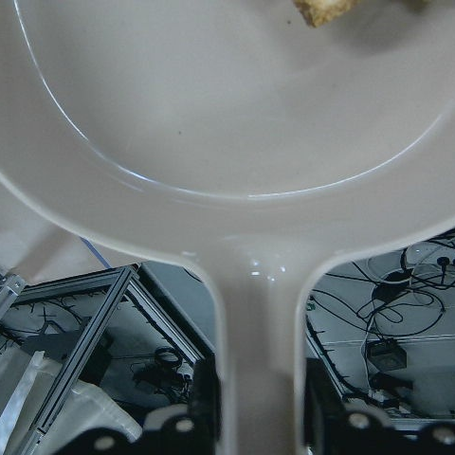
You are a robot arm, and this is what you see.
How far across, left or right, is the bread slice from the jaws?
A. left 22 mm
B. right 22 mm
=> B.
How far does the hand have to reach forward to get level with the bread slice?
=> 17 mm.
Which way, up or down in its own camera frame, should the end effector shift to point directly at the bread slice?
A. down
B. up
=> B.
